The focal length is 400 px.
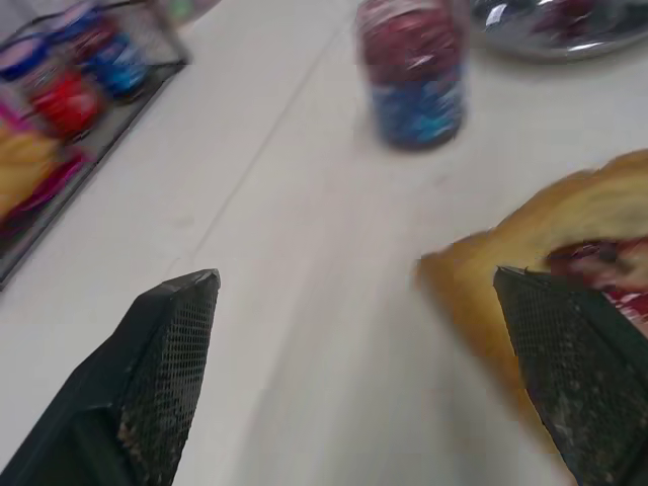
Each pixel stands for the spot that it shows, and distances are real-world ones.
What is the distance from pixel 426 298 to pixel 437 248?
0.030m

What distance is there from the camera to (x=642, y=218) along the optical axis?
0.550 feet

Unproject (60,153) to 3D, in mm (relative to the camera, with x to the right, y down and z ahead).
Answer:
(-223, -78, 335)

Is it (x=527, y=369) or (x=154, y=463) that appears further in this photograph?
(x=527, y=369)

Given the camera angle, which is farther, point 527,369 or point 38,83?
point 38,83

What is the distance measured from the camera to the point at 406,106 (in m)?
0.225

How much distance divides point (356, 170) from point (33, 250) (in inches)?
10.53

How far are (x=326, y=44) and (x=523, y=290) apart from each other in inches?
13.20

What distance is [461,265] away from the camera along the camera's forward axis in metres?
0.180

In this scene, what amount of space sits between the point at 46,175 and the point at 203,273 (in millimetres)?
306

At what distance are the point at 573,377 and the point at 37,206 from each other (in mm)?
390

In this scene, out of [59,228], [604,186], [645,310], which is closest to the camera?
[645,310]

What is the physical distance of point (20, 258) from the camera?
0.318 meters

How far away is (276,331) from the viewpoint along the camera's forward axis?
0.213m

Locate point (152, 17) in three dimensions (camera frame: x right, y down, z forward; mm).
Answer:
(-177, -236, 409)

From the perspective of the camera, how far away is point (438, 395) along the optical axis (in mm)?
171

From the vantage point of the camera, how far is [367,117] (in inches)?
11.30

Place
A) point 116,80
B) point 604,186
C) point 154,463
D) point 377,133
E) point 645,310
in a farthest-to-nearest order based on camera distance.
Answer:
point 116,80 > point 377,133 > point 604,186 > point 645,310 > point 154,463

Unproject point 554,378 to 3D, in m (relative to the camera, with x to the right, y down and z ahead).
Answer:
(0.045, 0.026, 0.077)

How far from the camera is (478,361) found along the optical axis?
17.4 centimetres

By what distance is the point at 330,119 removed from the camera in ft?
0.978

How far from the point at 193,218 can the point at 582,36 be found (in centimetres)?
29.4

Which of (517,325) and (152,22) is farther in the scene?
(152,22)
